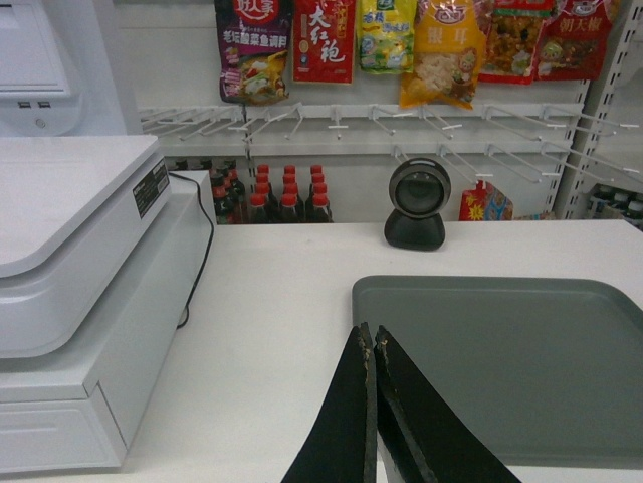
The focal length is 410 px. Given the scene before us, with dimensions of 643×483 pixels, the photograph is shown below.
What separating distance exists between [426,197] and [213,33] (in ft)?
2.205

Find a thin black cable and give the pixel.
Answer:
(206,256)

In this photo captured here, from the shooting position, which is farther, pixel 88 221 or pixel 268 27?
pixel 268 27

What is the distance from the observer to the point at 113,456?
1.013 feet

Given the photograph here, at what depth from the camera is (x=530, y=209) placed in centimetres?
119.8

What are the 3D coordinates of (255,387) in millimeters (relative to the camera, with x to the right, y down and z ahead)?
(-71, 136, 406)

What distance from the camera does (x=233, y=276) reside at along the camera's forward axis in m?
0.569

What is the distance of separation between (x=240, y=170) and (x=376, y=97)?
1.318ft

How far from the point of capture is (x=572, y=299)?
0.518 meters

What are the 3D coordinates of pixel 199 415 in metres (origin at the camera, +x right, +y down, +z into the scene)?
(-0.117, 0.151, 0.376)

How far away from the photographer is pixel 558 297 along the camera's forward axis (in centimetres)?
52.3

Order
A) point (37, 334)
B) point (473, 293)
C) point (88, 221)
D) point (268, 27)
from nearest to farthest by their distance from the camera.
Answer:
point (37, 334), point (88, 221), point (473, 293), point (268, 27)

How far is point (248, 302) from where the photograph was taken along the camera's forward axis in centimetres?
52.0

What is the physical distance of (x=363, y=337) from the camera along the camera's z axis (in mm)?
91

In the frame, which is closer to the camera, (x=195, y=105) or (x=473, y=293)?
(x=473, y=293)

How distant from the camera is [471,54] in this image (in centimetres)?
92.9

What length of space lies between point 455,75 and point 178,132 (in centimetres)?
69.7

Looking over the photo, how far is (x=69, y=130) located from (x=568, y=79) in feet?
3.480
